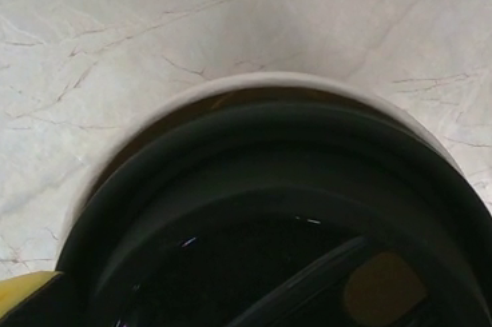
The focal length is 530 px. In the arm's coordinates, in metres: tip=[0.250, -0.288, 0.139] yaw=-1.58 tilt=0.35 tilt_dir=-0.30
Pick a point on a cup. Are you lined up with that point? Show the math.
Cup: at (281, 272)
Going straight down, the gripper lands at: (304, 298)
Offset right in the picture ≈ -0.005 m
Offset up in the picture ≈ 0.006 m
Picture right, in the arm's axes = (cos(yaw), sin(yaw)) = (cos(-1.58), sin(-1.58)) = (-0.009, -1.000)
Picture up, in the arm's axes = (-sin(yaw), cos(yaw)) = (1.000, -0.009)
Move = offset right × picture right + offset up × picture up = -0.005 × (-0.009, -1.000) + 0.006 × (1.000, -0.009) = (0.006, 0.005) m
Goal = tip + move = (0.250, -0.288) + (0.006, 0.005) = (0.256, -0.283) m
Length of the move = √(0.006² + 0.005²) = 0.008 m
Lined up (within 0.02 m)? 0.008 < 0.02, so yes
